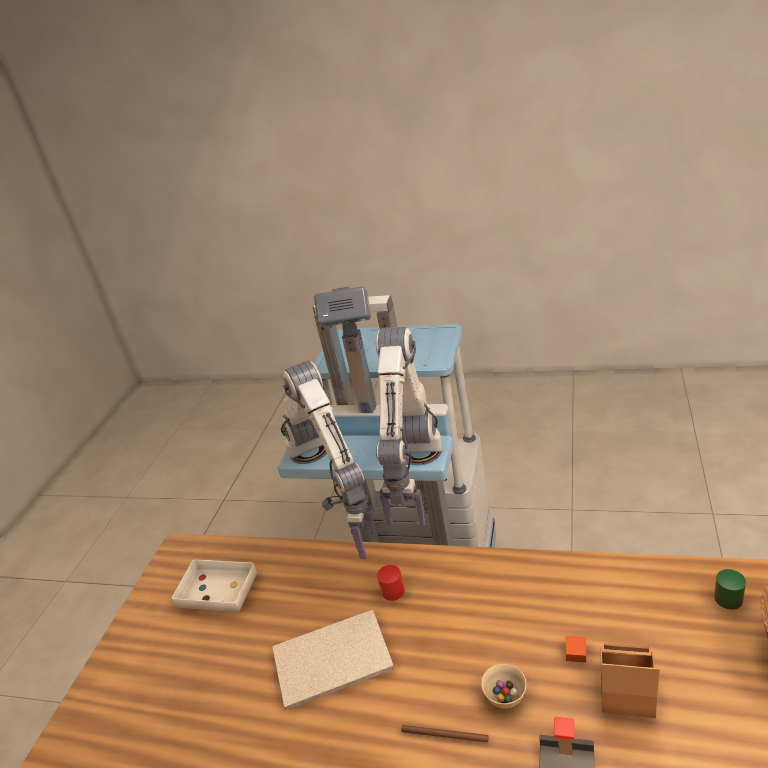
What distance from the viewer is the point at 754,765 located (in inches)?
59.92

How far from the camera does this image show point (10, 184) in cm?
394.8

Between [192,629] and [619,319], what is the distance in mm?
2869

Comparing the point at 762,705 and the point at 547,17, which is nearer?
the point at 762,705

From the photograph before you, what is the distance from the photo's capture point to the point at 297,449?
2.24 metres

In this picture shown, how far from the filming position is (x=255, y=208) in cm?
406.6

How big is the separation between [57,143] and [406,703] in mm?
3761

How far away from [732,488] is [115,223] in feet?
12.23

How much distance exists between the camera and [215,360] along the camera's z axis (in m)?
4.78

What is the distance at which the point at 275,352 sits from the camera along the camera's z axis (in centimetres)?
462.6

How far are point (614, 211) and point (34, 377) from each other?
335.7cm

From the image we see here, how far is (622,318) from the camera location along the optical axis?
3951 mm

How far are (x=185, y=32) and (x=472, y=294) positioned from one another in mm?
2043

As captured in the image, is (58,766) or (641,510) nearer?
(58,766)

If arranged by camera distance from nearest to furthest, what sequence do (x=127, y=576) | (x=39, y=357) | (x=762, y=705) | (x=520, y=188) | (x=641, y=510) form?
(x=762, y=705), (x=641, y=510), (x=127, y=576), (x=520, y=188), (x=39, y=357)

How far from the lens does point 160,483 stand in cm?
399.0

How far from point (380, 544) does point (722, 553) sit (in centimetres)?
156.9

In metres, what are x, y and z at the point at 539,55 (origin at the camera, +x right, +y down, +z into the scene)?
(0.727, -1.536, 3.295)

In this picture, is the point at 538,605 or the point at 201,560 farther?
the point at 201,560

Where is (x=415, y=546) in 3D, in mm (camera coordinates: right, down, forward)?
(100, 513, 2227)

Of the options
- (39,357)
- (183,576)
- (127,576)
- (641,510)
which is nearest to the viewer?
(183,576)

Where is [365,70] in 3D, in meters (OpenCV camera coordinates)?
(-0.092, -1.558, 3.503)

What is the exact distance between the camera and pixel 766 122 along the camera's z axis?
10.646 ft
